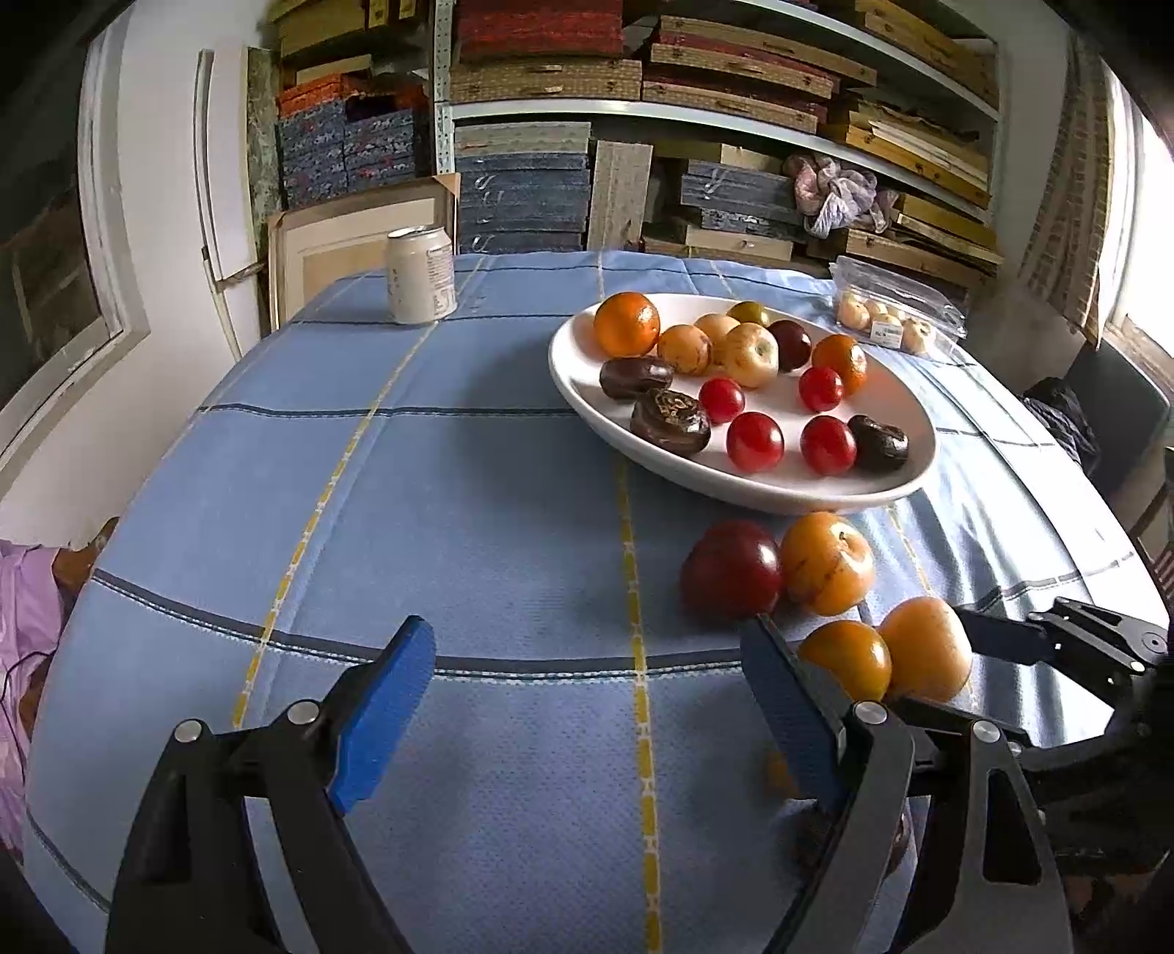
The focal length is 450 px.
<question>Rejecting the object shown lower in the frame, which of the white drink can near [420, 274] or the dark red plum near [731, 569] would be chosen?</question>
<answer>the white drink can</answer>
<question>In which direction, leftward or rightward from the camera, would a sideways sweep of the dark red plum near [731, 569] bring it into contact with the white drink can near [420, 274]?</question>
<answer>leftward</answer>
<question>If I want to set a napkin beside the tan fruit near [927, 646] on the side away from the white drink can near [420, 274], which side of the tan fruit near [927, 646] is that in the image, right or left?</question>
<answer>right</answer>
<question>If the camera rolled a half turn around its lens axis, which side of the image would the tan fruit near [927, 646] be on, right or left?</question>
<answer>left</answer>
<question>Turn the image a quarter turn counterclockwise. Which of the dark red plum near [731, 569] or the white drink can near [420, 274] would then be further right?</question>
<answer>the dark red plum</answer>
